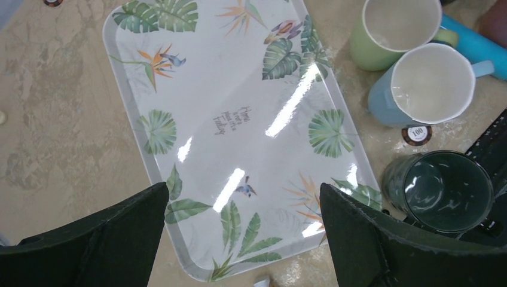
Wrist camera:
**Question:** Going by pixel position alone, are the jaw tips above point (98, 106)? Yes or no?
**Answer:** no

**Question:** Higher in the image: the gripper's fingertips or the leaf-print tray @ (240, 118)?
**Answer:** the leaf-print tray @ (240, 118)

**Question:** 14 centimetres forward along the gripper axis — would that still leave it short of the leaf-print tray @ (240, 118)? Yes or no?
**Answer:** yes

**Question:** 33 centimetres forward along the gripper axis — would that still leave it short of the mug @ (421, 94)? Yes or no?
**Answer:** no

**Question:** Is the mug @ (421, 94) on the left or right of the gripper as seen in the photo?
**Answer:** right

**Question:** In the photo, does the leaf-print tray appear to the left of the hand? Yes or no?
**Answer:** yes

